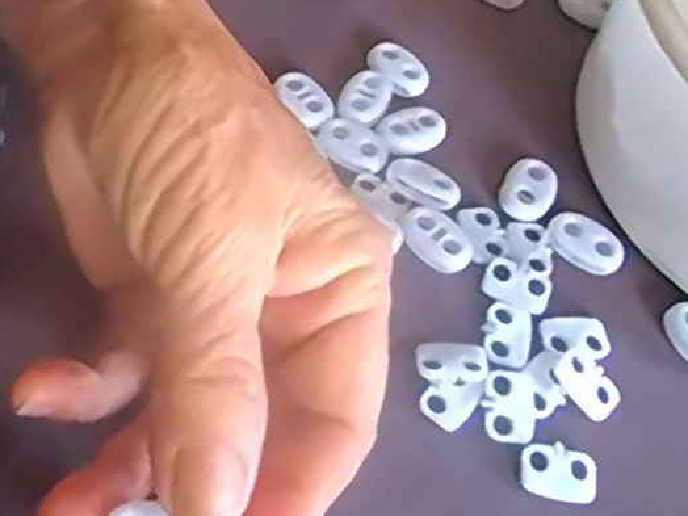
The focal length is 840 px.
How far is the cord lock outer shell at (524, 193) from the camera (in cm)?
25.4
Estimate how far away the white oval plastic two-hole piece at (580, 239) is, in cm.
24.6
